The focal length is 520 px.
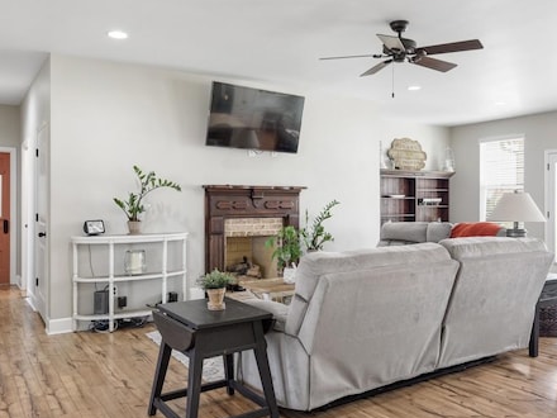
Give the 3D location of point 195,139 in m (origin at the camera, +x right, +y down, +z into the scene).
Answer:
(-0.90, -0.75, 5.69)

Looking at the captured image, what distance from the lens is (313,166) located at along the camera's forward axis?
21.6 feet

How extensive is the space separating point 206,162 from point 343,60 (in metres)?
1.85

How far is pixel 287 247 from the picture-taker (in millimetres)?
5506

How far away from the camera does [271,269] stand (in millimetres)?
6153

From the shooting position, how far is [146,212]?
213 inches

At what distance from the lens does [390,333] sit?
9.66 ft

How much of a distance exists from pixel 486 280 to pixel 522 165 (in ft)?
19.1

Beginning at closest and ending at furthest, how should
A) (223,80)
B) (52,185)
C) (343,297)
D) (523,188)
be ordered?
(343,297), (52,185), (223,80), (523,188)

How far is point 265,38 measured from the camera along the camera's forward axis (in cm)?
445

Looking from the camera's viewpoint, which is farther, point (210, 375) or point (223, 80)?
point (223, 80)

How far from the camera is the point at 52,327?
4.90 metres

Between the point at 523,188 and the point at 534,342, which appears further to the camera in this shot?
the point at 523,188

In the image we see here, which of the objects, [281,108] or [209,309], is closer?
[209,309]

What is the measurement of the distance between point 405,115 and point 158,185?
462cm

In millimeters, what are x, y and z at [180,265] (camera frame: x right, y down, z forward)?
(-1032, 595, 5543)

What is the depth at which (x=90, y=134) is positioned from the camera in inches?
200

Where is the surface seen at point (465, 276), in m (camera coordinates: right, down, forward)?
(1.16, 0.42, 3.16)

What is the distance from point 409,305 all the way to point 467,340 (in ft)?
2.55

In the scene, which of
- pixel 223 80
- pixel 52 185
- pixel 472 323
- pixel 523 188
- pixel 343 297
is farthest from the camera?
pixel 523 188

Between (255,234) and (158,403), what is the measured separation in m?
3.36

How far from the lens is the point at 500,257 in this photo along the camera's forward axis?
10.8 ft

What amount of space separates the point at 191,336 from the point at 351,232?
464cm
